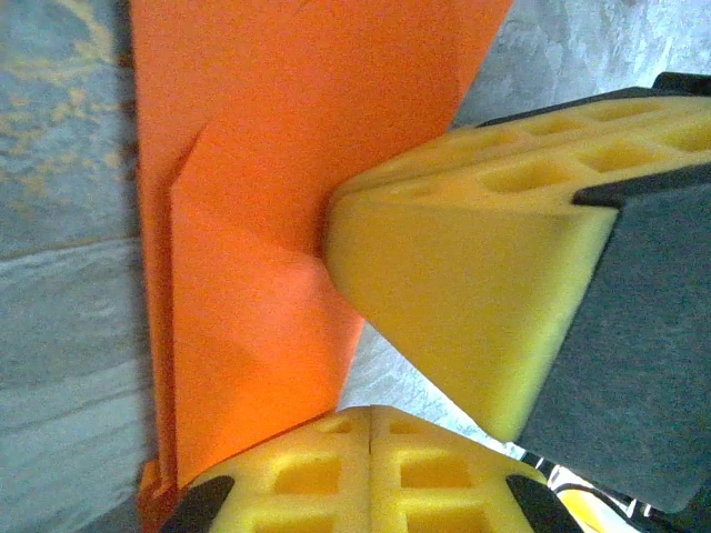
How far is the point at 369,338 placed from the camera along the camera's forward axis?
0.319 ft

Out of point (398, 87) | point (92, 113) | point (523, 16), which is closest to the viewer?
point (92, 113)

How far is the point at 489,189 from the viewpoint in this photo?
0.061 metres

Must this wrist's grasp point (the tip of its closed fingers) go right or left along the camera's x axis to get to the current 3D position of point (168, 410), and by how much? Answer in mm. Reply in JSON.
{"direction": "left", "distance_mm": 28}

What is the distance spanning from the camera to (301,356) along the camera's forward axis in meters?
0.077

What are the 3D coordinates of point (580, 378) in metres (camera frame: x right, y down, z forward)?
(0.027, 0.014, 0.053)

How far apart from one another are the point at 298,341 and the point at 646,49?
201mm

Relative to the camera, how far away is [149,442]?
6.2cm

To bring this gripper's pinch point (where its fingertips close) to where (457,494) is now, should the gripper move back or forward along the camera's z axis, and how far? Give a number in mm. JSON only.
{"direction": "back", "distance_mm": 34}

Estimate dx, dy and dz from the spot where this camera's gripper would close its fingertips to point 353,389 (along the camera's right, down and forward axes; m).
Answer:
(-0.003, -0.007, 0.007)

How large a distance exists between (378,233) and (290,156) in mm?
16

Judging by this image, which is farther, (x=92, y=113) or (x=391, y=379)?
(x=391, y=379)

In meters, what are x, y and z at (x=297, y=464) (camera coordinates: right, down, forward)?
(-0.011, 0.033, 0.072)

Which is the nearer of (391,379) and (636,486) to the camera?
(636,486)

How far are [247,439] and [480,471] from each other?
38 millimetres

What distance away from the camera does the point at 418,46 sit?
7.2 cm

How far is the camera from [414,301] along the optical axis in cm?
6.0

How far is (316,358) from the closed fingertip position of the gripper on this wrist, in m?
0.024

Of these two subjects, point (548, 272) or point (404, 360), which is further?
point (404, 360)

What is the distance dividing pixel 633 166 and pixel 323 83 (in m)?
0.043

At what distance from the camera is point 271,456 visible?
7.0cm

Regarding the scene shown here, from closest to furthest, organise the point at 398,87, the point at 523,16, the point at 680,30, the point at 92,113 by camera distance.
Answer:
the point at 92,113 → the point at 398,87 → the point at 523,16 → the point at 680,30

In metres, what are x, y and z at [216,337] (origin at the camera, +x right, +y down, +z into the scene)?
(-0.020, 0.010, 0.061)

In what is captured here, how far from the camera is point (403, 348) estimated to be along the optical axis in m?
0.065

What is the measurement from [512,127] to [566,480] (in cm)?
38.1

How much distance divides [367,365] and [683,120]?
0.244ft

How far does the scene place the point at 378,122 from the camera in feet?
0.233
